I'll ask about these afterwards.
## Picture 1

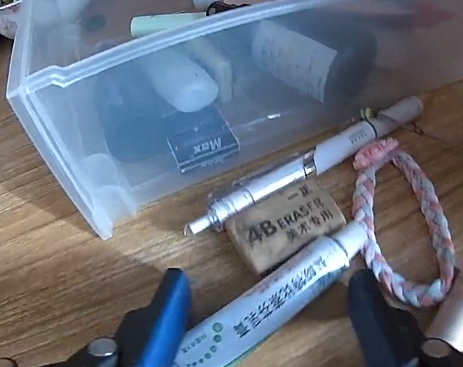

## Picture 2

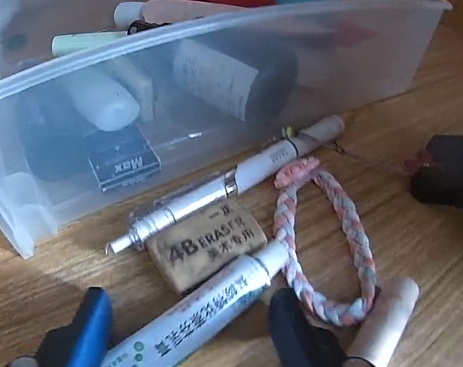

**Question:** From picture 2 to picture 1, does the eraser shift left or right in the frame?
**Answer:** right

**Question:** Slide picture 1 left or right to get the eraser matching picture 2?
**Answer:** left

